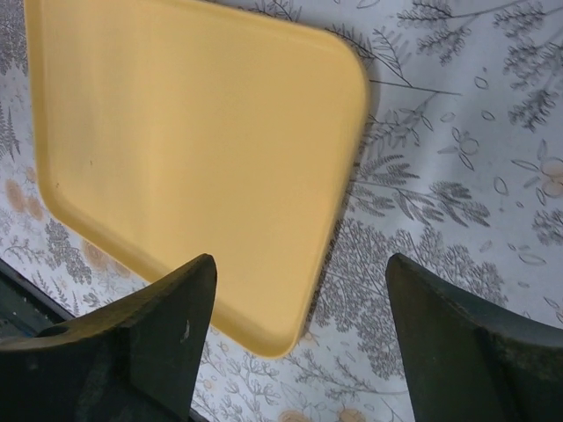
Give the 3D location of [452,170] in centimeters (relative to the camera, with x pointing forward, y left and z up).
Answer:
(18.6, -8.6, 2.1)

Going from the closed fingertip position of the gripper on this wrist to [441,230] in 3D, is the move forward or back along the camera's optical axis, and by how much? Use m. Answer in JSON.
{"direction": "forward", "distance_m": 0.048}

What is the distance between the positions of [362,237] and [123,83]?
0.712 ft

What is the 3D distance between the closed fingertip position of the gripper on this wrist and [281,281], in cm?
11.9

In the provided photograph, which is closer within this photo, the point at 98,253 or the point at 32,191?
the point at 98,253

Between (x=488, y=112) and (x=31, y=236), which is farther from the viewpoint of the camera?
(x=31, y=236)

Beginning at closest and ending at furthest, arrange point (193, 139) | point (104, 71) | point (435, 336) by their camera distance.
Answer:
1. point (435, 336)
2. point (193, 139)
3. point (104, 71)

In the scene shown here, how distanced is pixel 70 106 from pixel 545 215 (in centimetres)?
36.6

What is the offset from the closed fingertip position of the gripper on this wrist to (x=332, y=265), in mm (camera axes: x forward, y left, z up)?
(91, -25, -15)

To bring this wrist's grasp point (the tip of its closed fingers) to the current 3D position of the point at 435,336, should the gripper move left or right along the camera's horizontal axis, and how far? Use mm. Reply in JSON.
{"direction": "right", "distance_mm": 31}

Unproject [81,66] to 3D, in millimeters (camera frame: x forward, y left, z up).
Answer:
(321, 164, 119)

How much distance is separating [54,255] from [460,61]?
448mm

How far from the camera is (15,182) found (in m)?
0.45

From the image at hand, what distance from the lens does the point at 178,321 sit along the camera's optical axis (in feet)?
0.35

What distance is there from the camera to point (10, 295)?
0.53m

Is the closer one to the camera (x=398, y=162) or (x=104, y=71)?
(x=398, y=162)

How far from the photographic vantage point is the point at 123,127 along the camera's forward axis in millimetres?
312

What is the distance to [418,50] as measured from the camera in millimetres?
181

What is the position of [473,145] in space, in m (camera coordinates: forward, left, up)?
(0.178, -0.093, 0.032)

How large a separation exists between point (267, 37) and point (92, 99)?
0.594 ft

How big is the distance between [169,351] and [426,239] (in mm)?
151

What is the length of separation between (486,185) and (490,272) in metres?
0.05

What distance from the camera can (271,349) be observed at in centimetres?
28.0

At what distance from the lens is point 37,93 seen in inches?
13.90

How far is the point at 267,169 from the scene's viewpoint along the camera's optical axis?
246 mm

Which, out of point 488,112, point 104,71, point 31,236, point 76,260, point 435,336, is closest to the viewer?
point 435,336

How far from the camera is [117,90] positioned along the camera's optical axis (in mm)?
305
